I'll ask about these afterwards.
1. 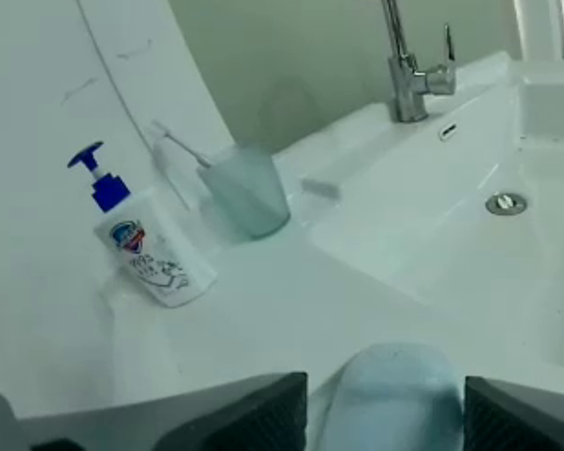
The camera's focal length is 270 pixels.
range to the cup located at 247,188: 11.4 in
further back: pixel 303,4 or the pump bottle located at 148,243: Pixel 303,4
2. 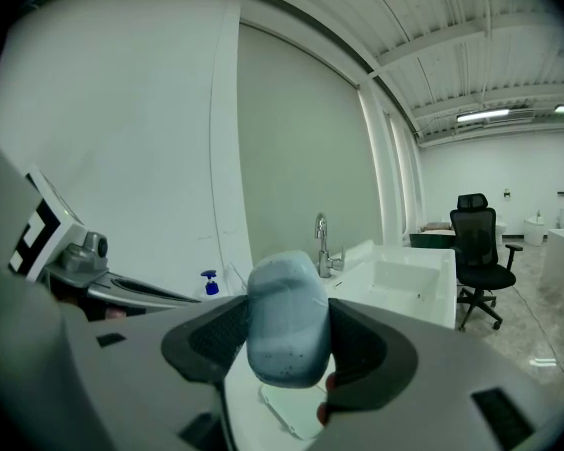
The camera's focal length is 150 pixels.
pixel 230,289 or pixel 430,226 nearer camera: Pixel 230,289
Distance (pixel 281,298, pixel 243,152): 27.6 in
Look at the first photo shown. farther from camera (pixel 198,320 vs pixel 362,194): Pixel 362,194
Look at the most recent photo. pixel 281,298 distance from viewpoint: 3.2 in
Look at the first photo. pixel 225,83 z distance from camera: 20.7 in
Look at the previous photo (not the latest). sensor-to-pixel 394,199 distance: 13.0 in
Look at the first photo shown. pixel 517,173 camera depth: 14.3 in
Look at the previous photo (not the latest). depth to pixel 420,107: 15.0 in
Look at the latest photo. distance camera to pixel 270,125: 28.4 in
